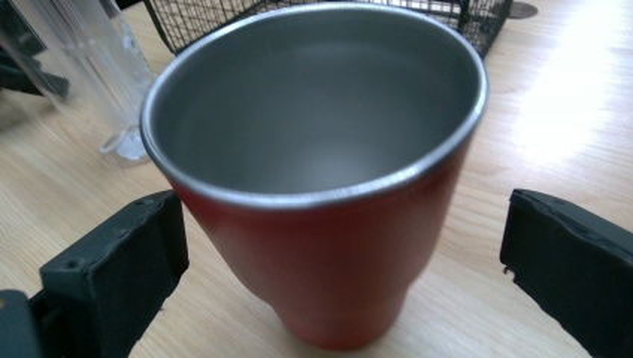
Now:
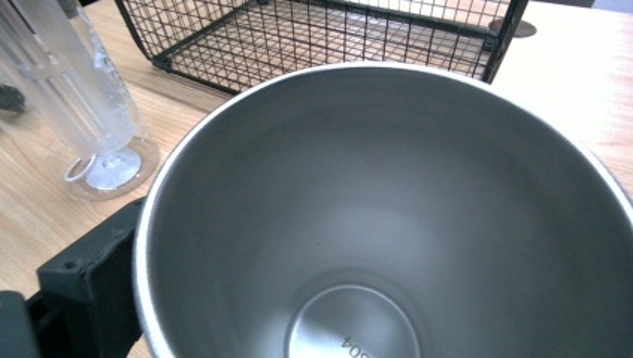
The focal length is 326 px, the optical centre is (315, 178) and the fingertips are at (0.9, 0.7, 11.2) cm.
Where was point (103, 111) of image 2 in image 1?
[130, 85]
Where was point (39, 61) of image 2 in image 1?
[79, 40]
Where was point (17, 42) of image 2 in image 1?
[64, 26]
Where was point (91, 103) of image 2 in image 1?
[121, 79]
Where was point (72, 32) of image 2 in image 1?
[107, 21]
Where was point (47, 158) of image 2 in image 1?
[86, 134]
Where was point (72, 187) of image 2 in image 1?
[105, 156]
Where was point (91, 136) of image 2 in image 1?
[121, 109]
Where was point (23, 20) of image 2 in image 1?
[71, 10]
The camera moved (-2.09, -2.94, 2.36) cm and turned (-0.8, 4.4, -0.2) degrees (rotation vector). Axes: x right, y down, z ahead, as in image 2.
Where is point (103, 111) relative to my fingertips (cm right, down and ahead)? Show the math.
Same point in image 1: (130, 85)
Lens distortion: small
Without the rotation = (130, 85) rotated by (0.8, -4.4, 0.2) degrees = (95, 75)
Shift in y = 75 - 111 = -36 px
Pixels from centre = 75 - 178 = -103 px
Depth = (focal length · move down - pixels from centre · move ahead) / shift = (326 · (-2.94) - (-103) · 2.36) / (-36) = (-958.44 - (-243.08)) / (-36) = -715.36 / (-36) = 19.9 cm
Right of the camera ≈ -13.1 cm
Down from the camera ≈ -4.2 cm
From the fingertips = (right, down, depth) - fingertips = (-13.1, -4.2, 19.9) - (0.9, 0.7, 11.2) = (-14.0, -4.9, 8.7) cm
Between the fingers? no
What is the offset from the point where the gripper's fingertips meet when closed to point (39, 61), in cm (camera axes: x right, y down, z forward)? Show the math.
Same point in image 1: (79, 40)
Lens distortion: small
Without the rotation = (79, 40) rotated by (0.8, -4.4, 0.2) degrees = (37, 25)
Shift in y = 25 - 61 = -36 px
Pixels from centre = 25 - 178 = -153 px
Depth = (focal length · move down - pixels from centre · move ahead) / shift = (326 · (-2.94) - (-153) · 2.36) / (-36) = (-958.44 - (-361.08)) / (-36) = -597.36 / (-36) = 16.6 cm
Right of the camera ≈ -14.2 cm
Down from the camera ≈ -6.0 cm
From the fingertips = (right, down, depth) - fingertips = (-14.2, -6.0, 16.6) - (0.9, 0.7, 11.2) = (-15.1, -6.7, 5.4) cm
Between the fingers? no
